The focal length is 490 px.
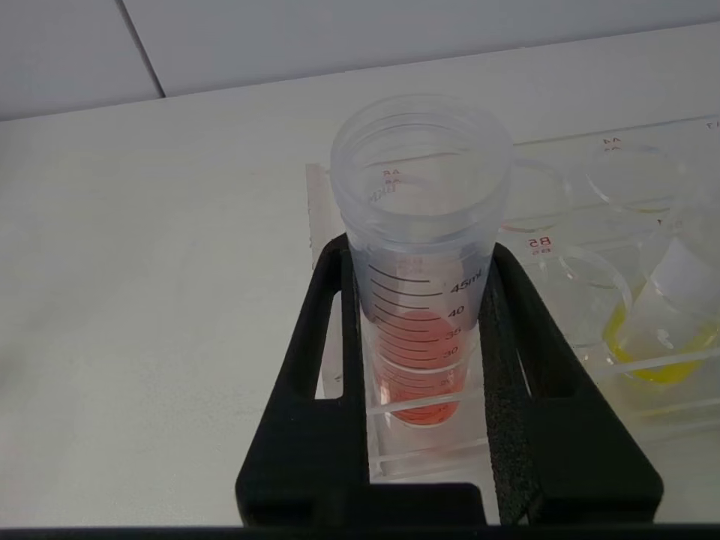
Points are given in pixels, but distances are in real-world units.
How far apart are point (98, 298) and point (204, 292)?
51mm

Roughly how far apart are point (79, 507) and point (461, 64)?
30.9 cm

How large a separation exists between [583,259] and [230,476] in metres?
0.172

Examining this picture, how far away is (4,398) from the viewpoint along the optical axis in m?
0.204

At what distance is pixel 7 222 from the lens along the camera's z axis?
266 millimetres

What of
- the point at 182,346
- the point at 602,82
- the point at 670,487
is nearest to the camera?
the point at 670,487

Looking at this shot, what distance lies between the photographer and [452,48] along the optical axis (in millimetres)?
318

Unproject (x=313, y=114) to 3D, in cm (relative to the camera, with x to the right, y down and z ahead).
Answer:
(-2.8, -9.6, 29.8)

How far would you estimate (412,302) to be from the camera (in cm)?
10.5

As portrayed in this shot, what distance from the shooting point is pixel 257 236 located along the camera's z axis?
243mm

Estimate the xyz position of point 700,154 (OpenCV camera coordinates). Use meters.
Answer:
(0.179, -0.060, 0.246)

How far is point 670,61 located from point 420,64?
0.158 meters

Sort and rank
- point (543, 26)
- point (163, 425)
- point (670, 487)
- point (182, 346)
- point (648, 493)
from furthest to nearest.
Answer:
point (543, 26) → point (182, 346) → point (163, 425) → point (670, 487) → point (648, 493)

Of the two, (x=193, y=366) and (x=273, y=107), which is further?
(x=273, y=107)

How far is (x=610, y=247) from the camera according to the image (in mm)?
217

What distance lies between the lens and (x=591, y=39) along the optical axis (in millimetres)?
321

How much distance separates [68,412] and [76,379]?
0.014 metres

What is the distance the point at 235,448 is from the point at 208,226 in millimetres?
116

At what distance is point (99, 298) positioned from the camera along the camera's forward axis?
0.754ft

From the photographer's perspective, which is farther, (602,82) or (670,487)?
(602,82)

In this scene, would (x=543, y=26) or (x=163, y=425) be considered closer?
(x=163, y=425)

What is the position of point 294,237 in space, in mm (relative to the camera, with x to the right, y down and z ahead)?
(-32, -16, 240)

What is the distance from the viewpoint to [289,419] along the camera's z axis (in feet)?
0.251
